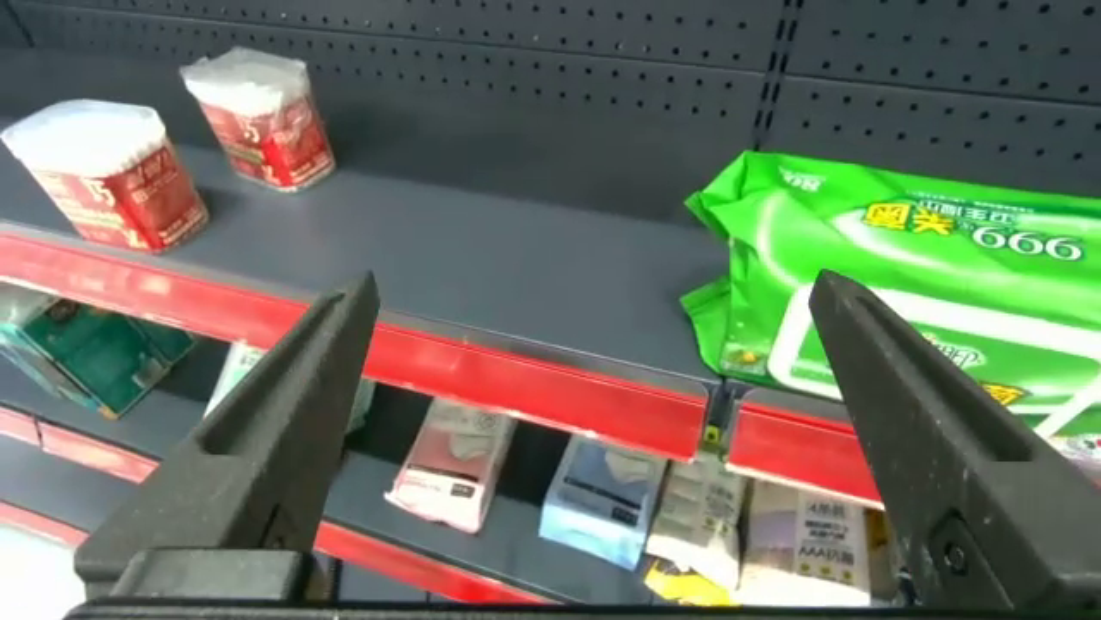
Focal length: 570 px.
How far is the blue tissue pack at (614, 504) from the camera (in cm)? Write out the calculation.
Real size ≈ 11.8 cm
Opposite edges: (550, 487), (651, 515)
Size in the image = √((651 − 550)² + (515 − 487)²) = 105 px
Depth = focal length × real size ÷ size in the image = 570 × 11.8 ÷ 105 = 64.1 cm
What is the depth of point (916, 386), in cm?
9.2
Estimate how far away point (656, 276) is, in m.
0.360
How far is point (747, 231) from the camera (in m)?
0.236
